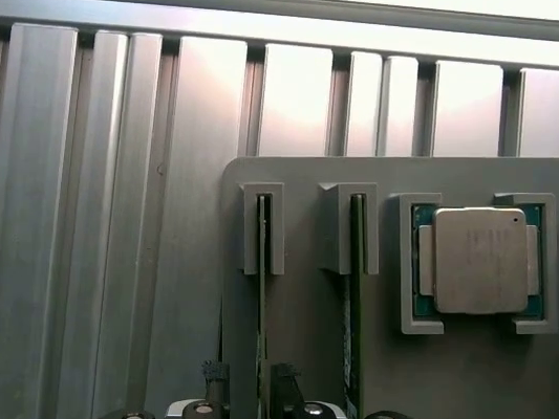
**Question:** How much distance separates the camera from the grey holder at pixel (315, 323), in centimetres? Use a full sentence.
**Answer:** Relative to the camera, the grey holder at pixel (315, 323) sits at a depth of 17.8 centimetres.

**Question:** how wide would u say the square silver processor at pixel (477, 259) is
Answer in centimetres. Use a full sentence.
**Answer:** To fit around the square silver processor at pixel (477, 259), the fingers should spread 3.8 centimetres.

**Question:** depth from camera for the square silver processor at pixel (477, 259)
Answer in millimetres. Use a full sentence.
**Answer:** From the lens, the square silver processor at pixel (477, 259) is about 166 millimetres away.

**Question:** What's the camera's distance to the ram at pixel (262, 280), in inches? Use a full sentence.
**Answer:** From the lens, the ram at pixel (262, 280) is about 6.2 inches away.

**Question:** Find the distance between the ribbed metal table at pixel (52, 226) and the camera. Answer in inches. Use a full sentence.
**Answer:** In camera coordinates, the ribbed metal table at pixel (52, 226) has a depth of 7.3 inches.

